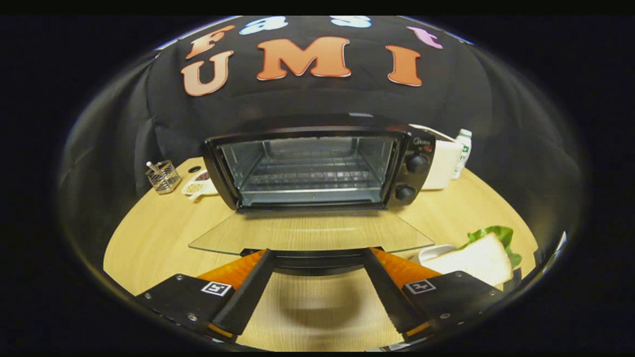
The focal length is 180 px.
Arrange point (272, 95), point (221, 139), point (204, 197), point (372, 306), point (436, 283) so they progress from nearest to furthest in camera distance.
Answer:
point (436, 283) → point (372, 306) → point (221, 139) → point (204, 197) → point (272, 95)

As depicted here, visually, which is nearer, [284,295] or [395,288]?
[395,288]

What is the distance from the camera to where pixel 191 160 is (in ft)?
2.319

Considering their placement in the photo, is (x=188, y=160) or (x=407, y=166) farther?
(x=188, y=160)

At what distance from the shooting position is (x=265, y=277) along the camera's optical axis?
4.55 inches

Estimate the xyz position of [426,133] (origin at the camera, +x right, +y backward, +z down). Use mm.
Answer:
(166, -233, -82)

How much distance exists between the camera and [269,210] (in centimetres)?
32.4

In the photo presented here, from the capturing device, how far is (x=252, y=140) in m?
0.240

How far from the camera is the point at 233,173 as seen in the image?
11.69 inches

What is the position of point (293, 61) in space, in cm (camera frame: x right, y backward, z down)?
(-8.7, -51.6, -49.1)

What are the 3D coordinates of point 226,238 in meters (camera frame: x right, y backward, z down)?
(-0.175, -0.295, 0.127)

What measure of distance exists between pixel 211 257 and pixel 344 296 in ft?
0.772

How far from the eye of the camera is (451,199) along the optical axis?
0.370 m

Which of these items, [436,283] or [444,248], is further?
[444,248]

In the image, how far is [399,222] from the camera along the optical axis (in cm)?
31.8

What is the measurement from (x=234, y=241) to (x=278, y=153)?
299mm

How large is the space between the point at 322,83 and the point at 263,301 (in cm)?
71.9

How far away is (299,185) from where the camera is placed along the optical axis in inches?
13.98

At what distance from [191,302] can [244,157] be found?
1.079 feet

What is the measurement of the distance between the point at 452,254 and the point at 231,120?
83.8 centimetres

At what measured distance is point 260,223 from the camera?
1.088ft

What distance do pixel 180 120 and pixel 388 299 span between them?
3.263 feet

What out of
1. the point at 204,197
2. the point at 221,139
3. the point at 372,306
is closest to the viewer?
the point at 372,306
